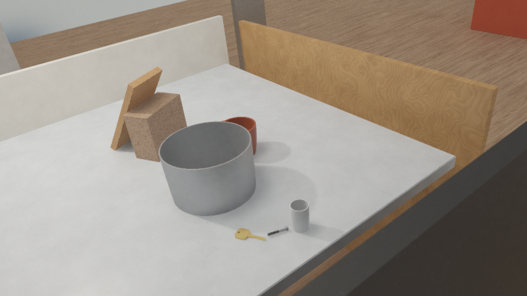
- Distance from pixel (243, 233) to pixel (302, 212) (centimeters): 11.2 centimeters
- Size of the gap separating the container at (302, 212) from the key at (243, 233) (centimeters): 5.1 centimeters
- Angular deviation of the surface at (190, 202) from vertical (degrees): 2°
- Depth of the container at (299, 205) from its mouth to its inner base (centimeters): 4.6 centimeters
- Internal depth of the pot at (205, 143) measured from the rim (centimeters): 10.5 centimeters
